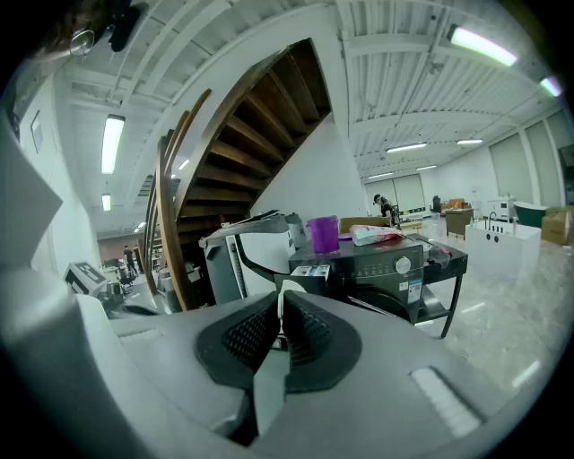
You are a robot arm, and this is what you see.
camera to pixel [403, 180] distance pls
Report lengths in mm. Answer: 3858 mm
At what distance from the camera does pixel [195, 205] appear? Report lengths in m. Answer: 1.50 m
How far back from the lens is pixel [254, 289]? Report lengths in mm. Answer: 850 mm
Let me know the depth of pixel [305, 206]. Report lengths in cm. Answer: 201 cm
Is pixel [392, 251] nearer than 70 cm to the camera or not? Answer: yes
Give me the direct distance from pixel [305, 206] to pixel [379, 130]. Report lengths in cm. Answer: 246 cm
